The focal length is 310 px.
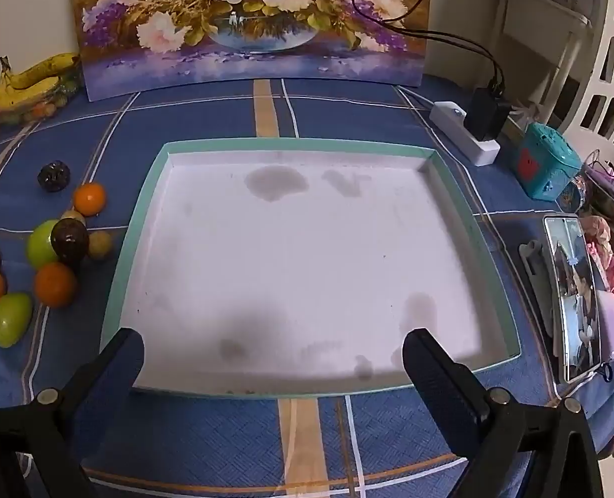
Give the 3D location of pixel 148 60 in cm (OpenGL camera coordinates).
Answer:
(-23.9, 29.9, -36.4)

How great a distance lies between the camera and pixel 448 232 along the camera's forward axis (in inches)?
10.81

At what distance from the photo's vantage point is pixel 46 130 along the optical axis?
12.88 inches

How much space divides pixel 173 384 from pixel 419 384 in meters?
0.156

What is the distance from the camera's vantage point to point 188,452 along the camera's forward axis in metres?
0.147

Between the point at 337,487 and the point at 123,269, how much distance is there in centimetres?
20.8

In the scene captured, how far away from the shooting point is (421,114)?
0.410 meters

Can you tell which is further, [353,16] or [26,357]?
[353,16]

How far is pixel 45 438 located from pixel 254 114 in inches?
14.81

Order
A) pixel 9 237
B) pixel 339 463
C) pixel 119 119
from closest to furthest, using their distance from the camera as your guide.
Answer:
pixel 339 463, pixel 9 237, pixel 119 119

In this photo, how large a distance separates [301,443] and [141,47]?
53.4cm

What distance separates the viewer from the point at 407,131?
0.373 meters

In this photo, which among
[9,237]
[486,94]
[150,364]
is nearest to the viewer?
[150,364]

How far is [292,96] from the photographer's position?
390 mm

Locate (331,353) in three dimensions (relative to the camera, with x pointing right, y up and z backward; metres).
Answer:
(0.018, -0.071, -0.199)

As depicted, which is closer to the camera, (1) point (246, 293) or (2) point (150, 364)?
(2) point (150, 364)

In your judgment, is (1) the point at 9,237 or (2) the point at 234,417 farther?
(1) the point at 9,237

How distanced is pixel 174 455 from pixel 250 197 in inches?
8.67

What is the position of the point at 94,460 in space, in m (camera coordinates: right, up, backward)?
(-0.134, -0.143, -0.127)

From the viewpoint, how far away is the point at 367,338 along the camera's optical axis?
208 millimetres

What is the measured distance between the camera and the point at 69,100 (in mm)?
386

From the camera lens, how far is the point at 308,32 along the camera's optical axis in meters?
0.384

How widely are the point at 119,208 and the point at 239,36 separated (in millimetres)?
319
